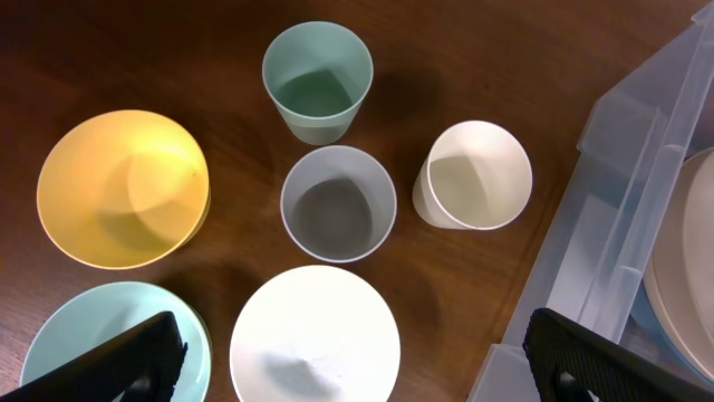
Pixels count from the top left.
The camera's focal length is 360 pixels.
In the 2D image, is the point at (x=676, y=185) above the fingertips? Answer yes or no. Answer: yes
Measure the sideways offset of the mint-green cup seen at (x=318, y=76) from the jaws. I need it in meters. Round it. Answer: 0.03 left
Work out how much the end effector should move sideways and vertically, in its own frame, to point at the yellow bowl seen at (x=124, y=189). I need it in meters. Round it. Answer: 0.20 left and 0.05 down
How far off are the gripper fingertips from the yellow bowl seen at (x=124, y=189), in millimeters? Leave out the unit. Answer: 290
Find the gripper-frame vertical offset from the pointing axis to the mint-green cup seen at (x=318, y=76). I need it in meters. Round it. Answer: 0.03 up
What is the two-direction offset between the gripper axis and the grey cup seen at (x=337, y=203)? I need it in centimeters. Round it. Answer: 2 left and 7 down
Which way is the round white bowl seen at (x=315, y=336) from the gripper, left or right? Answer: left
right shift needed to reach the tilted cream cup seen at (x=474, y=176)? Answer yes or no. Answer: yes
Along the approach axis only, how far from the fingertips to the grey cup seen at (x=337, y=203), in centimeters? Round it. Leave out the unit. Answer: 21
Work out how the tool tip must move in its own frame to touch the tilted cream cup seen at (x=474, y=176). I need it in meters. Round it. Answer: 0.10 right, 0.05 down and 0.22 forward
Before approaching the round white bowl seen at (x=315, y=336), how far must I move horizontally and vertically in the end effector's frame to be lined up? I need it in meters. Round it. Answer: 0.03 left and 0.16 down
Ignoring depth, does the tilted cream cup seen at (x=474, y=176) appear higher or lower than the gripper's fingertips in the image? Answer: higher
